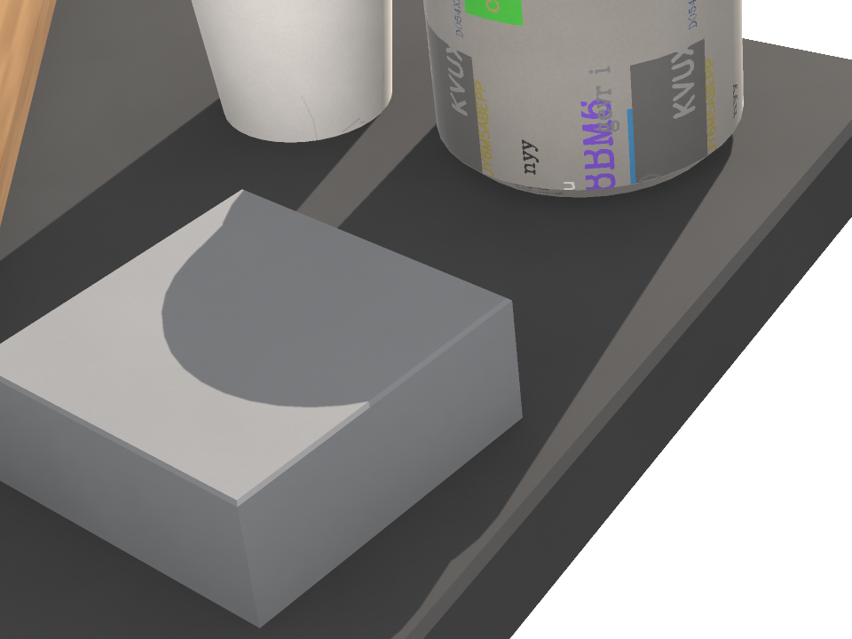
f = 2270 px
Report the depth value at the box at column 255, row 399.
468 millimetres.
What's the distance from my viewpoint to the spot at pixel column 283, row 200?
595 millimetres.
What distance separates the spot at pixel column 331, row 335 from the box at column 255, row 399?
26 millimetres.
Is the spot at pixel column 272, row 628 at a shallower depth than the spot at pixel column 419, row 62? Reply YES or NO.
YES.
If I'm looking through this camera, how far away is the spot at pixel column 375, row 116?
626 millimetres.
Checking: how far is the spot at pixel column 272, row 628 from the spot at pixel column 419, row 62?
234 millimetres.
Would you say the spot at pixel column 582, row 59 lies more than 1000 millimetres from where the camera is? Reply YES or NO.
NO.
